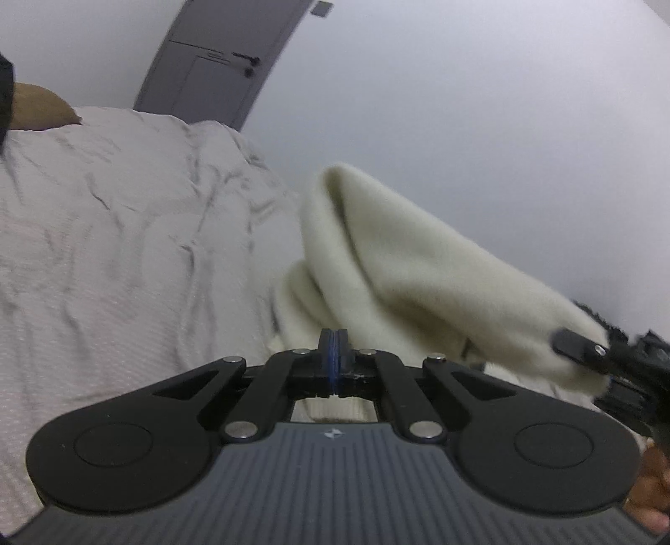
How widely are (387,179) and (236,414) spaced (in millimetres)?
1267

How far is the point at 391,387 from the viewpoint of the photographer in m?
0.081

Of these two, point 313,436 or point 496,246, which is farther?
point 496,246

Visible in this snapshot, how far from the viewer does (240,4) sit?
1.255 m

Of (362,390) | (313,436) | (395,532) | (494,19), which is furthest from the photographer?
(494,19)

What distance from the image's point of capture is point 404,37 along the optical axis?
108.8 centimetres

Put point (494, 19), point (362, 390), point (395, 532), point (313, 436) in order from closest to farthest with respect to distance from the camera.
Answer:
point (395, 532) < point (313, 436) < point (362, 390) < point (494, 19)

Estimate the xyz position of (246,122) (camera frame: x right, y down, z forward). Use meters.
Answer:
(-0.430, -0.695, 1.380)

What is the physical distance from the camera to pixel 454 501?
0.127 ft

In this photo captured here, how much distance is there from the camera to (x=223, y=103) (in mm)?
1408

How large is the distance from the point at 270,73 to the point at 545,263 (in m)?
1.533

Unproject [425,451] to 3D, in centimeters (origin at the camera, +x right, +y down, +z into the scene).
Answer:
(1.8, 3.7, 5.3)

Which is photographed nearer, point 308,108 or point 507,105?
point 507,105

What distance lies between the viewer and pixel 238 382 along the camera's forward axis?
0.090 m

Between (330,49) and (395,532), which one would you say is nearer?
(395,532)

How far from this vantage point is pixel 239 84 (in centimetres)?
136.3

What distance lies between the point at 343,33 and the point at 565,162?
3.722ft

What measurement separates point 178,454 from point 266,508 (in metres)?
0.022

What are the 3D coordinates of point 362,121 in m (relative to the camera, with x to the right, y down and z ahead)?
(0.117, -0.606, 1.227)

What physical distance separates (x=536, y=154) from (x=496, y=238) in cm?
40.8

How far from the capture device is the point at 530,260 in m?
1.151

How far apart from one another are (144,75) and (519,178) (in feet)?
7.032

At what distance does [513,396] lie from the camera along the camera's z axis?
0.067 metres
